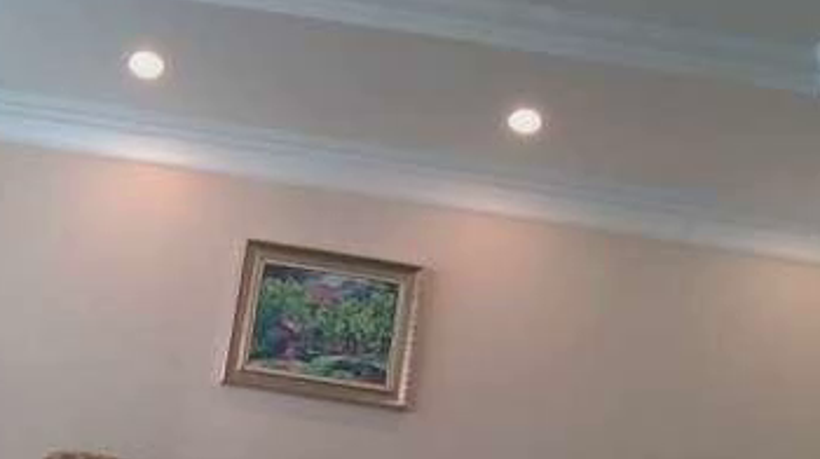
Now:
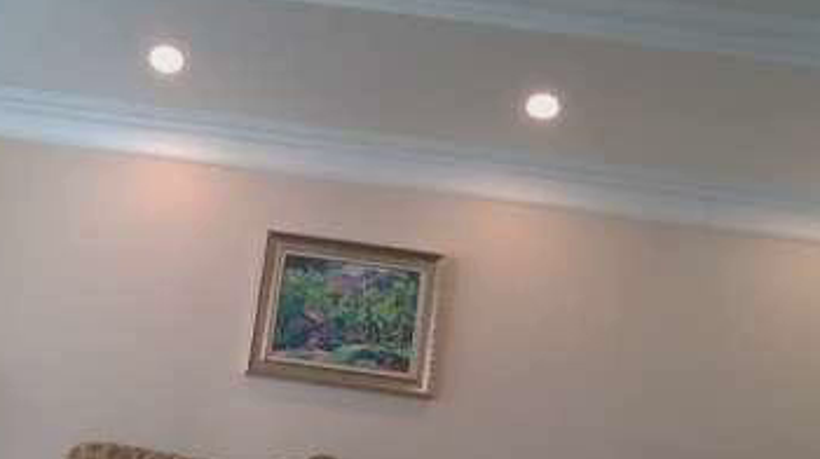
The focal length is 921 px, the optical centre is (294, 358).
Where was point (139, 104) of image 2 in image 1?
[118, 108]
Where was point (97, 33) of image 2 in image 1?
[76, 37]
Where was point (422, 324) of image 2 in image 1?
[400, 336]
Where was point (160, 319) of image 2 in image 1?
[136, 327]
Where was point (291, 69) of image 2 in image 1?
[273, 77]
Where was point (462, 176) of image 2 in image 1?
[443, 187]
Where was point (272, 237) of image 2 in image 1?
[251, 246]
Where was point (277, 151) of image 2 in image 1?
[258, 157]
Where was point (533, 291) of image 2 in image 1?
[511, 305]
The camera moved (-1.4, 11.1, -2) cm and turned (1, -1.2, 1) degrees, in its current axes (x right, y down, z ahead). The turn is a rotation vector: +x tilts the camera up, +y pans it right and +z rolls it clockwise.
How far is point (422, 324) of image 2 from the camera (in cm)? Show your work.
Same point in image 1: (400, 336)
Lens distortion: small
With the camera's turn undone = (400, 336) rotated by (-1, 1.2, -1) degrees = (419, 350)
Shift in y = 350 − 324 = 26 px
Pixels from centre = 350 − 358 = -8 px
Depth = (focal length × move down − pixels from centre × move ahead) ÷ shift = (921 × 11.1 − (-8) × (-2)) ÷ 26 = (10223.1 − 16) ÷ 26 = 10207.1 ÷ 26 = 392.6 cm
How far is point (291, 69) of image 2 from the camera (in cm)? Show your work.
Same point in image 1: (273, 77)
Lens distortion: small
With the camera's turn undone = (273, 77) rotated by (-1, 1.2, -1) degrees = (288, 95)
Shift in y = 95 − 69 = 26 px
Pixels from centre = 95 − 358 = -263 px
Depth = (focal length × move down − pixels from centre × move ahead) ÷ shift = (921 × 11.1 − (-263) × (-2)) ÷ 26 = (10223.1 − 526) ÷ 26 = 9697.1 ÷ 26 = 373.0 cm
